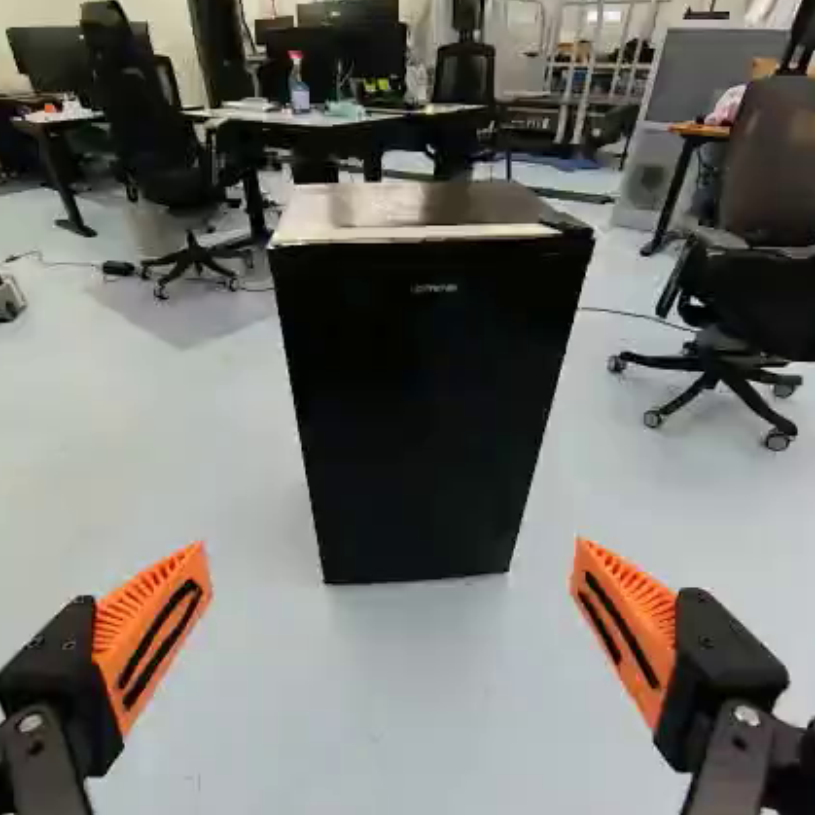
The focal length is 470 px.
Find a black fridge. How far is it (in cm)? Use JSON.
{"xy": [432, 401], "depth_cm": 80.0}
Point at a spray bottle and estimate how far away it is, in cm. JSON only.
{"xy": [298, 88], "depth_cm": 215.7}
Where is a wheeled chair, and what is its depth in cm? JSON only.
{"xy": [782, 325], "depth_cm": 126.2}
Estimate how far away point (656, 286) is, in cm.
255.6
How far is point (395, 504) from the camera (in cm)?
96.0
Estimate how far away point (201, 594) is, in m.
0.177
